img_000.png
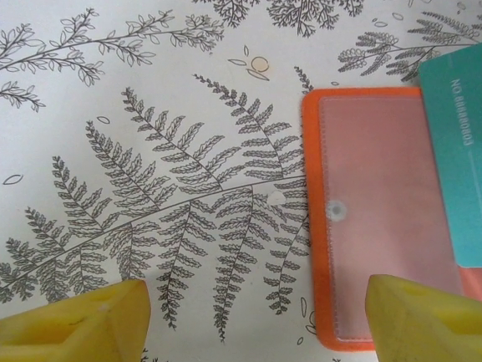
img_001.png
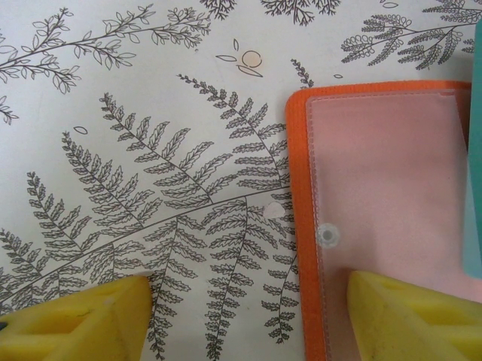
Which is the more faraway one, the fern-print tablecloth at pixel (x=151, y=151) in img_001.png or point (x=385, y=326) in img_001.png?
the fern-print tablecloth at pixel (x=151, y=151) in img_001.png
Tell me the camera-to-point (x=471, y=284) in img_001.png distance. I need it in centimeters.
9.7 cm
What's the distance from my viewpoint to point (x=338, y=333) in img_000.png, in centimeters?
11.8 cm
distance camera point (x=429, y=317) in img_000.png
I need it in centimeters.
6.6 cm
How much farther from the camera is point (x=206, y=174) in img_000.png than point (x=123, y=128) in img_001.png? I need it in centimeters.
2.3 cm
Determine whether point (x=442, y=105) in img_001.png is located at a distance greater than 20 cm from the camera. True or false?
false
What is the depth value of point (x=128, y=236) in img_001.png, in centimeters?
9.9 cm
